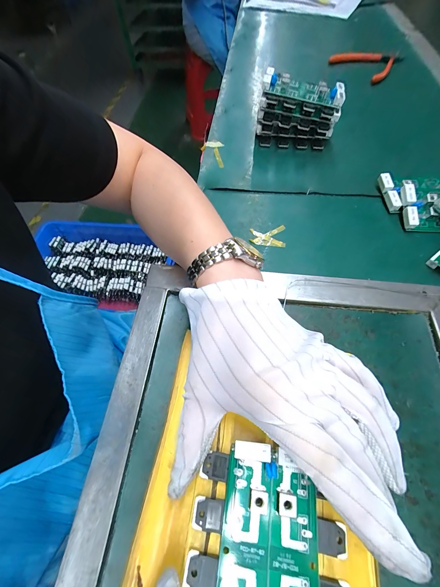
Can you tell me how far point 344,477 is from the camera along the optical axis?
12.0 centimetres

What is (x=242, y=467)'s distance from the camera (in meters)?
0.159

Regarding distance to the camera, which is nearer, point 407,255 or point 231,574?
point 231,574

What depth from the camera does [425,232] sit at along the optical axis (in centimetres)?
28.0

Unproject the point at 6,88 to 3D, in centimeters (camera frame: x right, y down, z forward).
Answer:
(-14.3, -13.8, 16.9)

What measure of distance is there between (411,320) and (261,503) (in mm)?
199

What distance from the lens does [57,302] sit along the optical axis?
0.197 meters

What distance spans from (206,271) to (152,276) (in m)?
0.097

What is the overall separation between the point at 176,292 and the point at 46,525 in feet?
0.654

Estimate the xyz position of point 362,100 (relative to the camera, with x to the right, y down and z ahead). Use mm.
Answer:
(241, -326, 425)

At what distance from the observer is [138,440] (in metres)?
0.191

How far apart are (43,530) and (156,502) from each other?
3.83 inches

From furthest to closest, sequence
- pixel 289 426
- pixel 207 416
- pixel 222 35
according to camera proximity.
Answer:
pixel 222 35 > pixel 207 416 > pixel 289 426

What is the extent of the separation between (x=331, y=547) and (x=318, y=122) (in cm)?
43.2

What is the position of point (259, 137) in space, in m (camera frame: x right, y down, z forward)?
(0.058, -0.228, 0.368)

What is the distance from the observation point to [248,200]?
1.013 ft

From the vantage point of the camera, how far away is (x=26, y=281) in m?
0.172

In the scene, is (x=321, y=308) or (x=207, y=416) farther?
(x=321, y=308)

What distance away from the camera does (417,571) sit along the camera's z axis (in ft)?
0.347

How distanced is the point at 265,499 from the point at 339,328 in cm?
14.8

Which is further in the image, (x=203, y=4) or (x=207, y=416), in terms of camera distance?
(x=203, y=4)

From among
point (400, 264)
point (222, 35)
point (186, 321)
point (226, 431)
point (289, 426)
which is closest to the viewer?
point (289, 426)

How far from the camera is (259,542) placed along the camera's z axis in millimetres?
142
